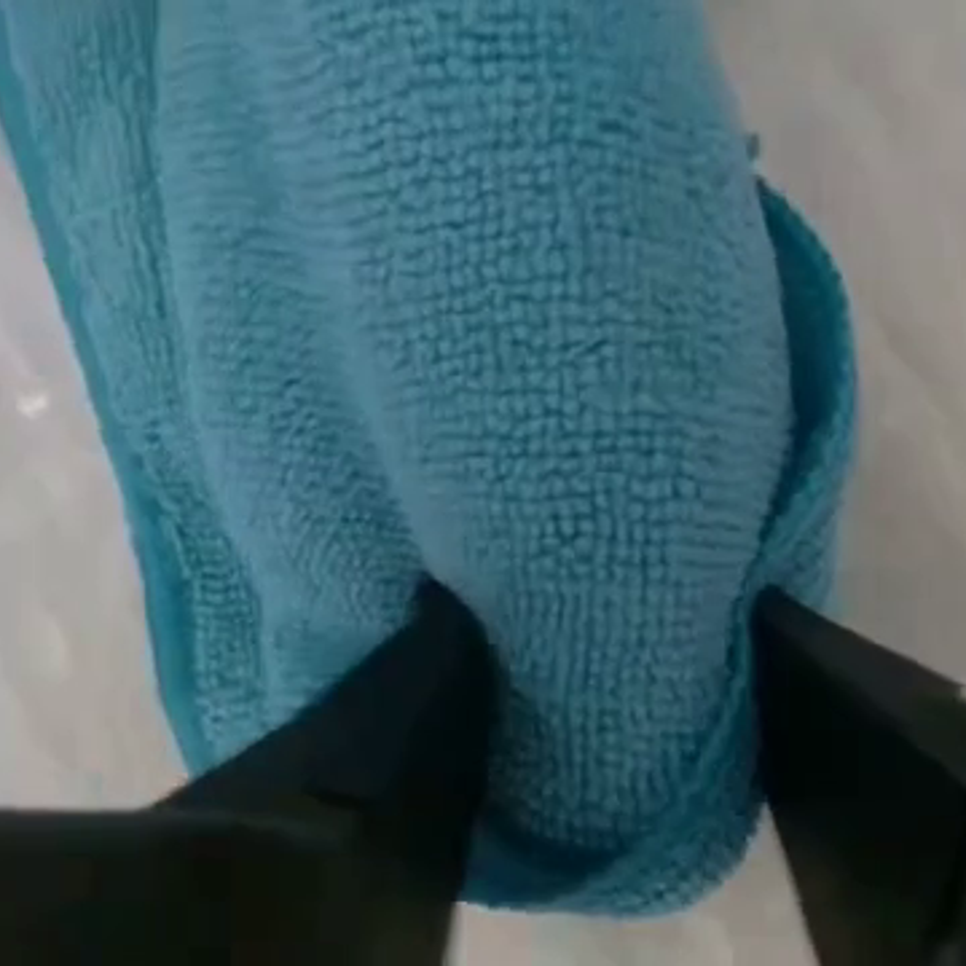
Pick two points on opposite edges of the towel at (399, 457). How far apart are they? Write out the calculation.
True size ≈ 9.3 cm
Endpoints: (111, 457), (846, 457)
Size in the image = 846 - 111 = 735 px
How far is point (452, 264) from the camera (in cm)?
8.5
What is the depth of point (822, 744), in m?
0.082
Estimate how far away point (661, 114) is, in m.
0.086
